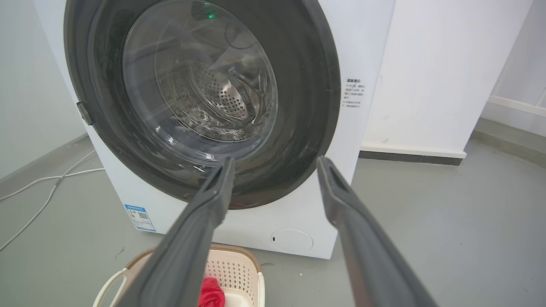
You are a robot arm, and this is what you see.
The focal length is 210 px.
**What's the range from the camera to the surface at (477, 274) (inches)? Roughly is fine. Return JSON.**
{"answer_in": 22}

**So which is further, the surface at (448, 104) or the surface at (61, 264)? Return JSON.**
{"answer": "surface at (448, 104)"}

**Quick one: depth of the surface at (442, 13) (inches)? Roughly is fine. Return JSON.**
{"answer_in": 28}

